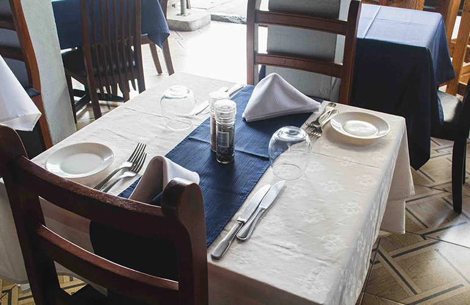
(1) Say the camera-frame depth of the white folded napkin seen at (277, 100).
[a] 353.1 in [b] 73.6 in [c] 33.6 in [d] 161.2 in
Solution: b
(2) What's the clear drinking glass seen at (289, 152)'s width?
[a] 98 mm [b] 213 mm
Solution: a
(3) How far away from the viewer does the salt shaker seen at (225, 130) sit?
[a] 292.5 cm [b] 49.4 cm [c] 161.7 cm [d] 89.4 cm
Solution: c
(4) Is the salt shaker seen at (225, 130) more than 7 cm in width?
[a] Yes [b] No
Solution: b
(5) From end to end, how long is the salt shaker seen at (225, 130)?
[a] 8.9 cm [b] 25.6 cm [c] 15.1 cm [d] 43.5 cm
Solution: c
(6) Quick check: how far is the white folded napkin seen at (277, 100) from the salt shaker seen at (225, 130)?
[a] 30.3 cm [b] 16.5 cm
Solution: a
